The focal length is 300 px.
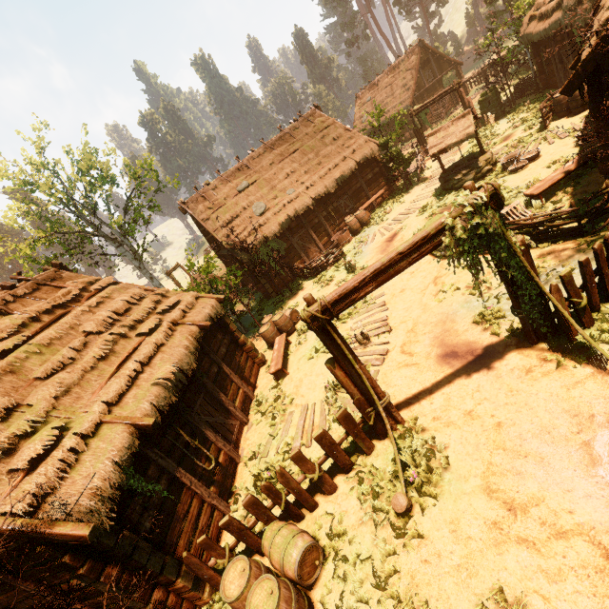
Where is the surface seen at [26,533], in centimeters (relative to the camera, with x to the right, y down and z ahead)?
(-423, 348, 462)

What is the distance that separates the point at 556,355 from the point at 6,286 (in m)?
15.0

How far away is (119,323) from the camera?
963 centimetres

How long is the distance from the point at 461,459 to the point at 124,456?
6.47 m

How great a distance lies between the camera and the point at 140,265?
2511 centimetres

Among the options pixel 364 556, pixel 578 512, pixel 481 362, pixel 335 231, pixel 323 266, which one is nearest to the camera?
pixel 578 512

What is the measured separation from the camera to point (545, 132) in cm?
1441

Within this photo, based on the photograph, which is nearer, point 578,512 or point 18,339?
point 578,512

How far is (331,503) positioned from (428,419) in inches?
107

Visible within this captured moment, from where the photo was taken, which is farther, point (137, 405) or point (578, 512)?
point (137, 405)

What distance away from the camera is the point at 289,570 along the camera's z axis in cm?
521

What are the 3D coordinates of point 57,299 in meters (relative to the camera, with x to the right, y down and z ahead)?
(-7.96, -0.17, 9.82)

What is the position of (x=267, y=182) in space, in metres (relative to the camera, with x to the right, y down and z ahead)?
(-2.44, -8.14, 20.28)

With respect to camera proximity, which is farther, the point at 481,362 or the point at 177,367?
the point at 177,367

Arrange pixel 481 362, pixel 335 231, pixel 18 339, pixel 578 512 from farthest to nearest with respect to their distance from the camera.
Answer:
pixel 335 231, pixel 18 339, pixel 481 362, pixel 578 512

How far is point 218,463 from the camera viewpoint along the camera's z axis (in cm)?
846

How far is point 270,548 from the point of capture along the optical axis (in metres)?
5.61

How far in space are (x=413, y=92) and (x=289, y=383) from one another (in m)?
36.6

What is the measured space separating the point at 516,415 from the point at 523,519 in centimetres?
177

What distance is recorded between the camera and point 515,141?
15.6 metres

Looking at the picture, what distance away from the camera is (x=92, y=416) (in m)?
6.39

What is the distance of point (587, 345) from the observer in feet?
18.7

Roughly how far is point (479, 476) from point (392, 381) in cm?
302
